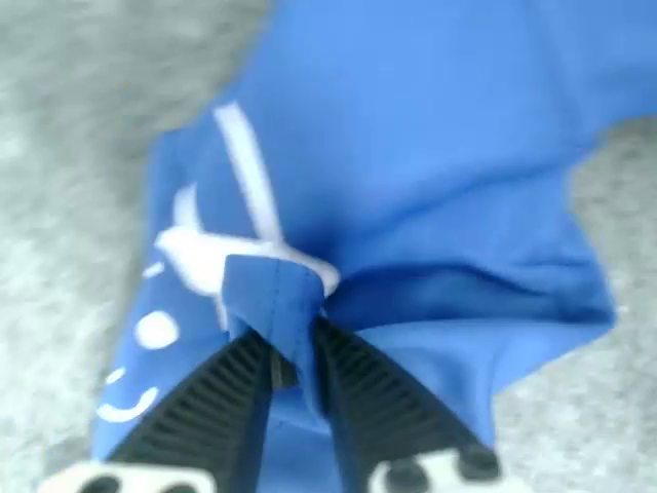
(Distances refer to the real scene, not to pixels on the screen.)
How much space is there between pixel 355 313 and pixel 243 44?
84 mm

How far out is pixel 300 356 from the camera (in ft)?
0.384

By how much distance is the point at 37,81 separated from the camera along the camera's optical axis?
0.138 metres

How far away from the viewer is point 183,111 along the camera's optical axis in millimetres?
139

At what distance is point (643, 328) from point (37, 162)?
201 mm

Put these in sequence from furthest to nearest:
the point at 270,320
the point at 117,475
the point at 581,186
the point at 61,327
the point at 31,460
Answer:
the point at 31,460, the point at 61,327, the point at 581,186, the point at 270,320, the point at 117,475

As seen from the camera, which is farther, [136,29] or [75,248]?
[75,248]

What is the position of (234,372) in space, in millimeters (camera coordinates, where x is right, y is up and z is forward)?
(-21, -28, 104)

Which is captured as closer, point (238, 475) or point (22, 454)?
point (238, 475)

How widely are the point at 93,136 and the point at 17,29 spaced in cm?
3.6

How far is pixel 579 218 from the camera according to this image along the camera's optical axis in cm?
14.0

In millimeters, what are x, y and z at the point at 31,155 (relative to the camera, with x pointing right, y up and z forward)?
(-93, 29, 146)

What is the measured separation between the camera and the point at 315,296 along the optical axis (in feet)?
0.407

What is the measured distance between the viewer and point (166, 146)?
0.462ft

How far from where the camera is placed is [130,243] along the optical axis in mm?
153

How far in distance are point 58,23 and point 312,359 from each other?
0.119m

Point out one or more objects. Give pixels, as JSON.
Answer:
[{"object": "blue shirt", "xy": [432, 154]}]

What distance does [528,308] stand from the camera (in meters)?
0.135
